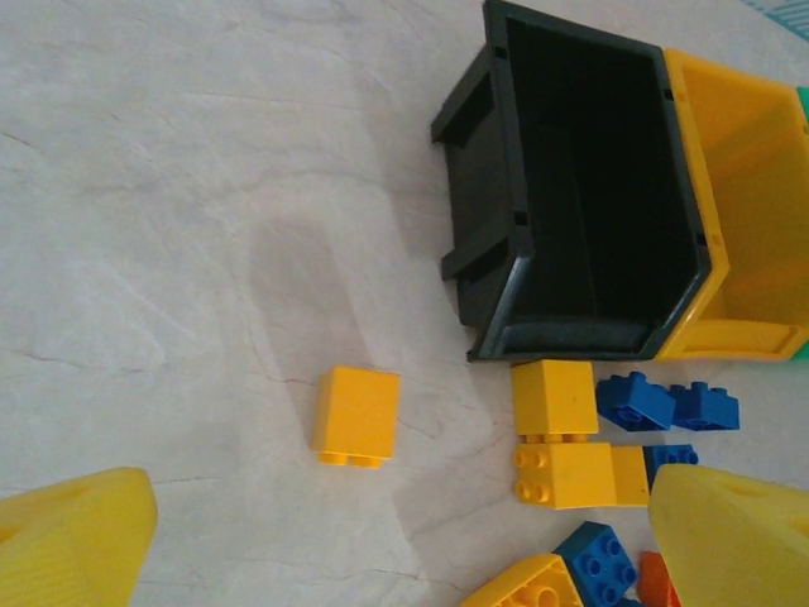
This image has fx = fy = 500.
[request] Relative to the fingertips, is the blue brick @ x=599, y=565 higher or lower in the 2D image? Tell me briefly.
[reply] In the 2D image, the blue brick @ x=599, y=565 appears lower than the fingertips.
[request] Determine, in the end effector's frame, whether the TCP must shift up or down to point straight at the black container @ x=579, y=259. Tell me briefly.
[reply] Move the gripper down.
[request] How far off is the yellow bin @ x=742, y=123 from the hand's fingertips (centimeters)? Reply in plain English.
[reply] Straight-line range from the fingertips to the yellow bin @ x=742, y=123: 37.1 centimeters.
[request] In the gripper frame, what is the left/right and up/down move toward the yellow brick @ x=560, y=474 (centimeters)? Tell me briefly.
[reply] Go 8.1 centimeters right and 11.3 centimeters down.
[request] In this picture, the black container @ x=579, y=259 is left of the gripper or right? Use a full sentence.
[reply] To bring the tool in line with the black container @ x=579, y=259, nudge it right.
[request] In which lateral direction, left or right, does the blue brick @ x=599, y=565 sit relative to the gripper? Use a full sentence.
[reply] Relative to my fingers, the blue brick @ x=599, y=565 is on my right.
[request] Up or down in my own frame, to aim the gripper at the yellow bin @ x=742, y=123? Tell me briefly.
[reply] It's up in the gripper's frame.
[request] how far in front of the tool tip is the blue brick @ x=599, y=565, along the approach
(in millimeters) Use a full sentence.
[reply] The axial distance from the jaws to the blue brick @ x=599, y=565 is 101 millimeters.
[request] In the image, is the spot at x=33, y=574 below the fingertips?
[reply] Yes.
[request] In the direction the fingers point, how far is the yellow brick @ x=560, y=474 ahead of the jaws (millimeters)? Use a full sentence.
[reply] Counting only the direction the gripper points, the yellow brick @ x=560, y=474 is ahead of the jaw tips by 117 millimeters.
